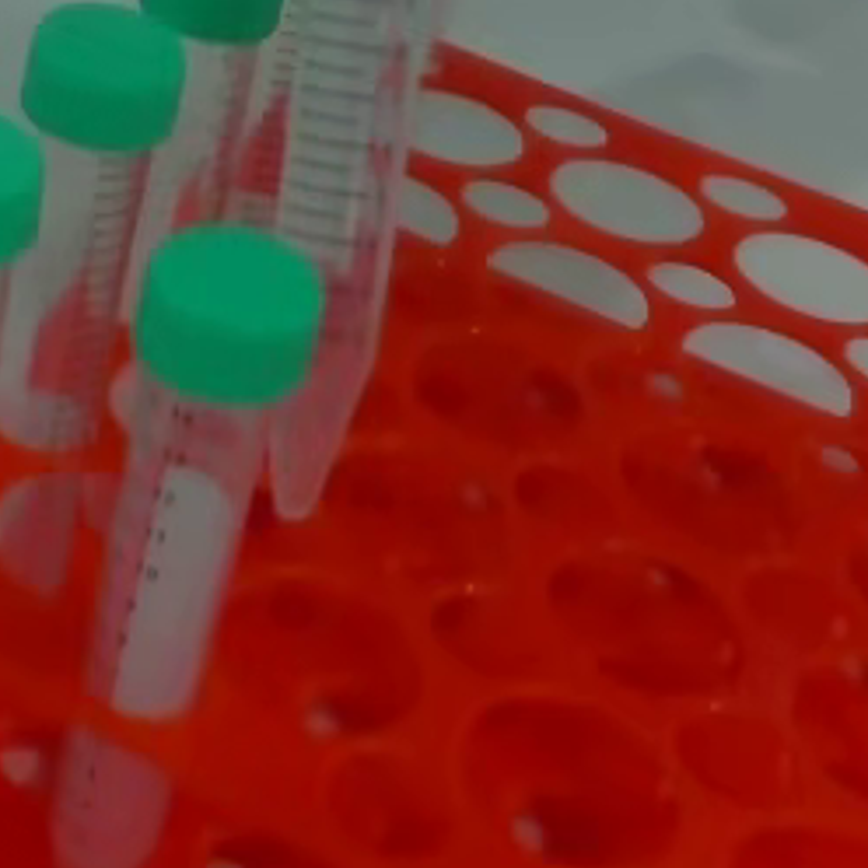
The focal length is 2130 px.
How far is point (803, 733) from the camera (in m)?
0.31
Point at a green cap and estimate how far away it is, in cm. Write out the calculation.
Pixel: (232, 302)
Edges: (140, 298), (315, 333)
Size in the image = sqrt((315 - 140)^2 + (333 - 298)^2) = 178 px
Real size ≈ 2.0 cm
Depth = focal length * real size / size in the image = 2130 * 2.0 / 178 = 23.9 cm
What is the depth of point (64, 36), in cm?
27.7
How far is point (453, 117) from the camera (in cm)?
44.8
